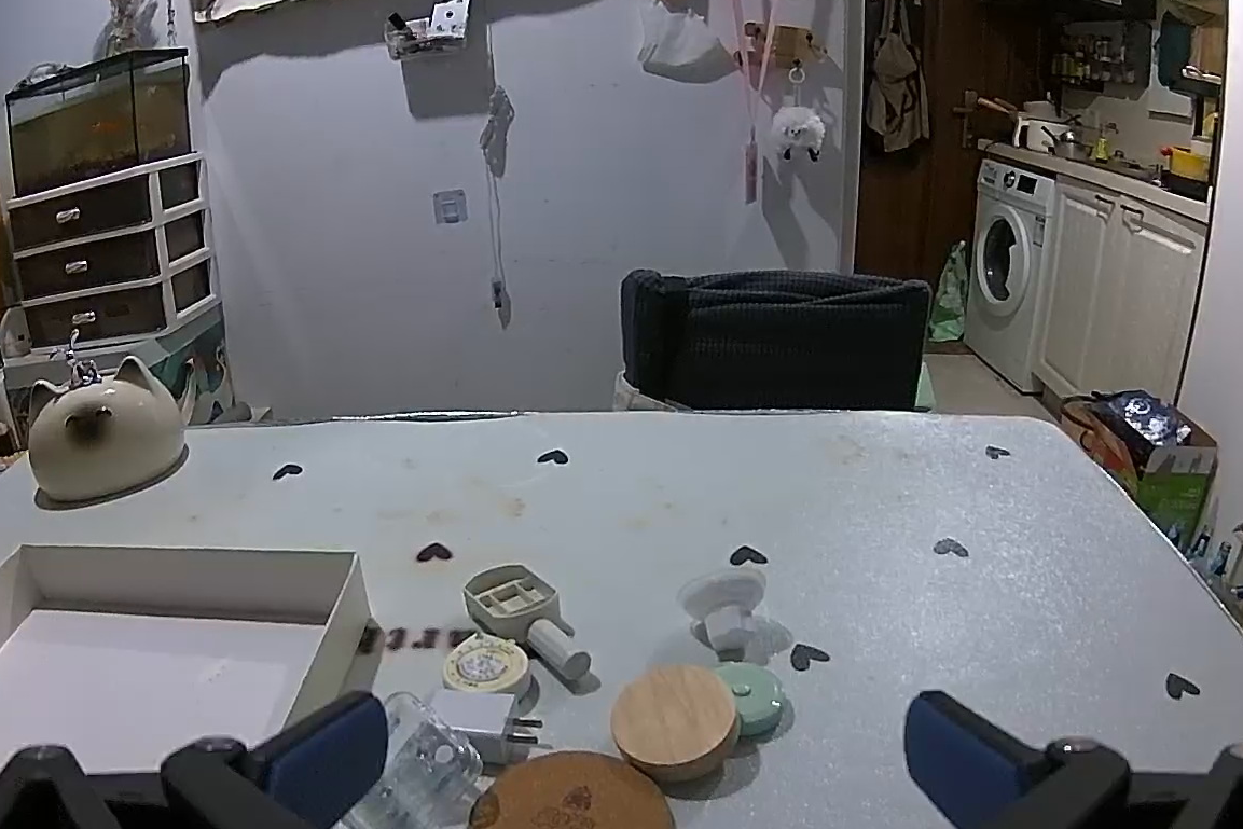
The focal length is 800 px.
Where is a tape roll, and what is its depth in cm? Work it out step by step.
Location: (485, 668)
Edge pixels: (444, 664), (529, 664)
Size in pixels = 529 - 444 = 85 px
True size: about 5.1 cm
Depth = focal length * true size / size in pixels = 800 * 5.1 / 85 = 48.0 cm
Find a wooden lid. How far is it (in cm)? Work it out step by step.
Location: (674, 719)
Edge pixels: (619, 752), (732, 695)
Size in pixels = sqrt((732 - 619)^2 + (752 - 695)^2) = 127 px
True size: about 6.6 cm
Depth = focal length * true size / size in pixels = 800 * 6.6 / 127 = 41.6 cm
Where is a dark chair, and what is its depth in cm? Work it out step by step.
Location: (771, 340)
Edge pixels: (619, 339), (925, 342)
Size in pixels = sqrt((925 - 619)^2 + (342 - 339)^2) = 306 px
True size: about 37.1 cm
Depth = focal length * true size / size in pixels = 800 * 37.1 / 306 = 97.0 cm
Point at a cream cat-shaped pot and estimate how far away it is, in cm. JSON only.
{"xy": [105, 431], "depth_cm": 63.9}
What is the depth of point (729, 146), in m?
1.212
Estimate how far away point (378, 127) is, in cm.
119.1
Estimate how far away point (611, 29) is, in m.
1.118
